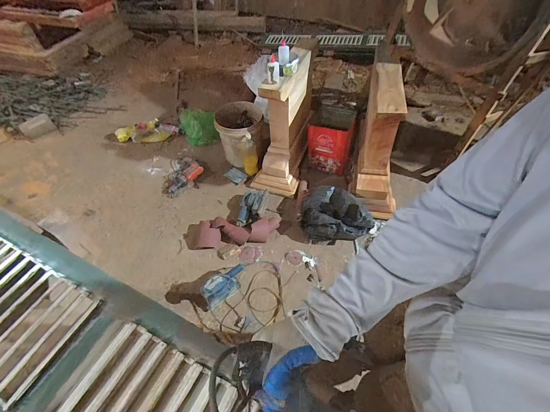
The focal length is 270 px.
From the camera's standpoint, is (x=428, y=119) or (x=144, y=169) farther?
(x=428, y=119)

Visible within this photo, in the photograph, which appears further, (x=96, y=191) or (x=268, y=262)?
(x=96, y=191)

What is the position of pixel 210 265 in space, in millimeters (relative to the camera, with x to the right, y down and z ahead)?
(-335, 315, 1433)

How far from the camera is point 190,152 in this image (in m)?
1.957

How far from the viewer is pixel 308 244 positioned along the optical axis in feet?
4.888

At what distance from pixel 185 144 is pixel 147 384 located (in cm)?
173.0

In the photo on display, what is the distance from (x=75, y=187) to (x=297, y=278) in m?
1.574

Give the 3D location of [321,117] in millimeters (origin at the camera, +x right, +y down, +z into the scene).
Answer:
(296, -562, 1729)

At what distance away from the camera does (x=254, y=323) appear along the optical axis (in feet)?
4.094

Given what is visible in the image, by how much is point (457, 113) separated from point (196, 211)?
2069 mm

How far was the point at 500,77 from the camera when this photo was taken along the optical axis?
1.259m

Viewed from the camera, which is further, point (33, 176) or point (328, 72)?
point (328, 72)

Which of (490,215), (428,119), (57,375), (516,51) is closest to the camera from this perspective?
(490,215)

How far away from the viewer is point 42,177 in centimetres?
190.1

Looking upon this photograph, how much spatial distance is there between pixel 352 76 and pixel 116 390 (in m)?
2.792

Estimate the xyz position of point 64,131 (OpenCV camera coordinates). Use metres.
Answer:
(-1.742, -0.615, 2.264)

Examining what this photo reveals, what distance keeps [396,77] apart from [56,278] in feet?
5.305

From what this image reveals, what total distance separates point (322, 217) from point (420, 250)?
112.9cm

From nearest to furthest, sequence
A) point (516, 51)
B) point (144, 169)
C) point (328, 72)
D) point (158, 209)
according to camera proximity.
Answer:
point (516, 51)
point (158, 209)
point (144, 169)
point (328, 72)

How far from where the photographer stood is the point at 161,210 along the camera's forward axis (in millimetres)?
1657

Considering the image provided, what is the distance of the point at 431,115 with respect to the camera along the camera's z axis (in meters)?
2.094

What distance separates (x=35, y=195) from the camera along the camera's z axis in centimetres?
176.8

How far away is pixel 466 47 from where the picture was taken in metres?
1.459
